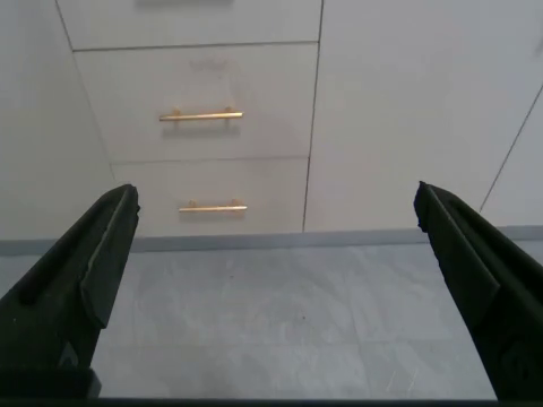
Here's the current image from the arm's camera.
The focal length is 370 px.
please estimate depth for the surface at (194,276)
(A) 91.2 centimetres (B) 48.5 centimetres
(A) 91.2 centimetres
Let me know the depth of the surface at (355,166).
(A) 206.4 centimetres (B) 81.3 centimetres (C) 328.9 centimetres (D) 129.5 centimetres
(B) 81.3 centimetres
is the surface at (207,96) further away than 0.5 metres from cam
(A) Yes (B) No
(A) Yes
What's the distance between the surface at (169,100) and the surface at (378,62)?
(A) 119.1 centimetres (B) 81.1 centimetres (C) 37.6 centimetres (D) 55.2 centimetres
(C) 37.6 centimetres
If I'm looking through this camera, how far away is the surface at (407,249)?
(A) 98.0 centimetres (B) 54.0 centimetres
(A) 98.0 centimetres
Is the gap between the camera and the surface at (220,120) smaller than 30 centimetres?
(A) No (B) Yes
(A) No
